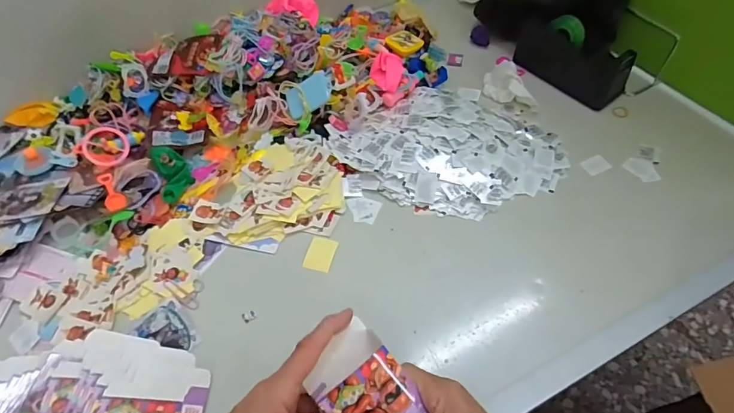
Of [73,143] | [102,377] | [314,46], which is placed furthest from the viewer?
[314,46]

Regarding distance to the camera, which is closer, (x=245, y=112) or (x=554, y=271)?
(x=554, y=271)

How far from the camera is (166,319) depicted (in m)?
0.444

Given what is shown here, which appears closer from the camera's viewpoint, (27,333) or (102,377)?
(102,377)

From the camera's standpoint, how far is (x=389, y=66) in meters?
0.569

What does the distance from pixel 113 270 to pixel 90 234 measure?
0.072 metres

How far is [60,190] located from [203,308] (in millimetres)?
234

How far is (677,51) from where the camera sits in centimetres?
55.7

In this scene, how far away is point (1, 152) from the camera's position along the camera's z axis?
22.22 inches

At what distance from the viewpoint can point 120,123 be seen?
1.853 ft

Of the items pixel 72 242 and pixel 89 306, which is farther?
pixel 72 242

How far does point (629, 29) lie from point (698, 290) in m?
0.366

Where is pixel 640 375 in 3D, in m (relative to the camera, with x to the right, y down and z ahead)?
(0.619, 0.382, 0.980)

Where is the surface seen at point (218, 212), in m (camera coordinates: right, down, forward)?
(-0.172, 0.007, 0.504)

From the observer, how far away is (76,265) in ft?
1.576

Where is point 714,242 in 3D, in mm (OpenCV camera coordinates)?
(375, 39, 467)

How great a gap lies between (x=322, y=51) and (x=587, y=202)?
40.3 cm

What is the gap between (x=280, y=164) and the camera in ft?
1.733

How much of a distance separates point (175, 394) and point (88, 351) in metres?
0.089

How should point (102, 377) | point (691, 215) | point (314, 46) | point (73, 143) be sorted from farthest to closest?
point (314, 46), point (73, 143), point (691, 215), point (102, 377)

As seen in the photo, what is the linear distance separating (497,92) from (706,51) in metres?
0.247

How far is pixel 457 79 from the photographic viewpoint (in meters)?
0.633

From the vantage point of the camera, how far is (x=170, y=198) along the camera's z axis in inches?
20.37
